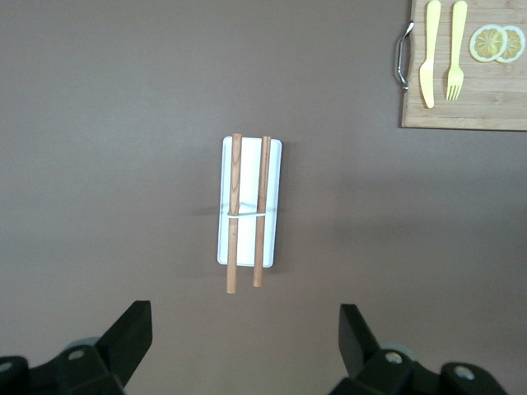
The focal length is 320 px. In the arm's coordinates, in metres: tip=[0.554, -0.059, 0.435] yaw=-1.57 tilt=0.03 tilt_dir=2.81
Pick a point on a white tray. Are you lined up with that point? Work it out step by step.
White tray: pixel (251, 146)
Where the gripper would land: (261, 216)
Offset right in the image ~ -0.017 m
Offset up in the image ~ 0.114 m
Image right, in the arm's axes = (cos(yaw), sin(yaw)) = (cos(-1.57), sin(-1.57)) = (0.001, -1.000)
Image up, in the arm's axes = (-sin(yaw), cos(yaw)) = (1.000, 0.001)
Move = offset right * image right + offset up * image up = -0.017 * (0.001, -1.000) + 0.114 * (1.000, 0.001) = (0.114, 0.017) m
Target = tip + move = (0.554, -0.059) + (0.114, 0.017) = (0.668, -0.042) m
Distance to move = sqrt(0.114**2 + 0.017**2) = 0.115 m
Lined up (within 0.02 m)? 0.115 >= 0.02, so no
